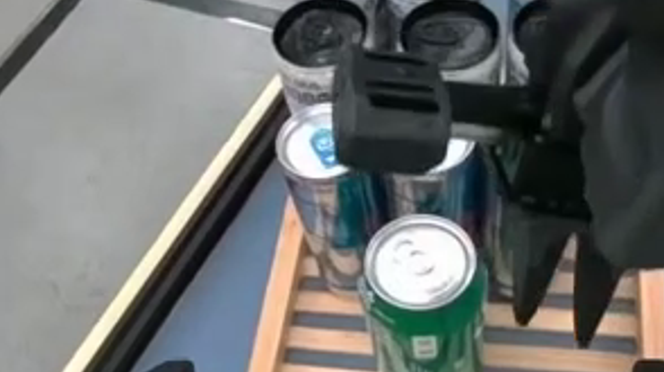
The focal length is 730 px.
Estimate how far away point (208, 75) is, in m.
1.856
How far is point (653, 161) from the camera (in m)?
0.174
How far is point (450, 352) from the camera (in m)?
0.389
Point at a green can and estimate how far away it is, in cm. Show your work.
Pixel: (423, 312)
Edge pixels: (364, 310), (484, 310)
Span in pixels = 484 - 364 = 120 px
Real span ≈ 6.1 cm
Depth = focal length × real span / span in pixels = 730 × 6.1 / 120 = 37.1 cm
